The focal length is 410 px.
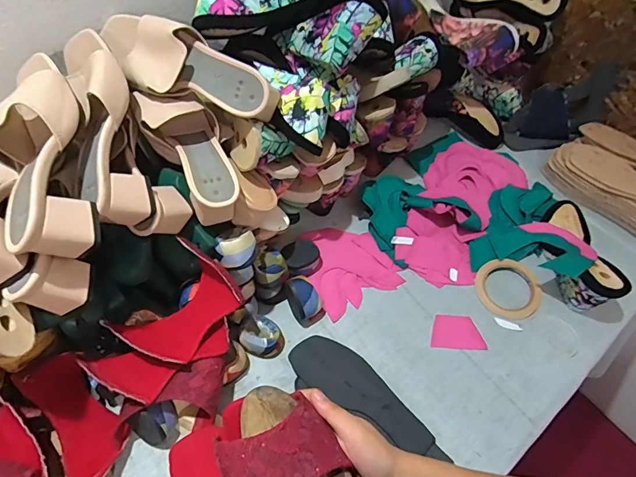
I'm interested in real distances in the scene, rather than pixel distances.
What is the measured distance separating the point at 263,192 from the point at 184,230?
0.114m

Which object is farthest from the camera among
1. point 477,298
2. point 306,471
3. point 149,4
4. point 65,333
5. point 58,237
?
point 477,298

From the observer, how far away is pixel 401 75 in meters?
0.602

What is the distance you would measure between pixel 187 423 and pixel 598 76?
98.6 cm

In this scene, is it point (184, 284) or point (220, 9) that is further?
point (184, 284)

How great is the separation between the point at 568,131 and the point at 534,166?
0.130 metres

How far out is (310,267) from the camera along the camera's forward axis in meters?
0.649

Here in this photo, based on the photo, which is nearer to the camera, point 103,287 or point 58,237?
point 58,237

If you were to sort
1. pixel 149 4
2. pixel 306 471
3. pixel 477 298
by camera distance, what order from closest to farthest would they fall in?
pixel 306 471 < pixel 149 4 < pixel 477 298

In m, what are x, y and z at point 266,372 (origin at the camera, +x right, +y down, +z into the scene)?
(-0.072, 0.189, 0.570)

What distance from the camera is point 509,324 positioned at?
622 millimetres

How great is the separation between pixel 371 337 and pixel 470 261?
225 mm

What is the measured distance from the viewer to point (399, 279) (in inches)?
26.04

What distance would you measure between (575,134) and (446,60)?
31.9cm

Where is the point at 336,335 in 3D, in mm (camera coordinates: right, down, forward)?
(27, 145, 603)

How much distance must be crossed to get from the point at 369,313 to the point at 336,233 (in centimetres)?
15.5

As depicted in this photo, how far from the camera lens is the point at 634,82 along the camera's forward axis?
794 mm

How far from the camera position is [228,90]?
495 millimetres

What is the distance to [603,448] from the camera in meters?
1.210

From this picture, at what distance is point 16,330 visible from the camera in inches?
15.67

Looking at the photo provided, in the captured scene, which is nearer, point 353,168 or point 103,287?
point 103,287

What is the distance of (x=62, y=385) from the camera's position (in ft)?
1.622

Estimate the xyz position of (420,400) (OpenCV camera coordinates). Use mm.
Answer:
(139, 219, 542)
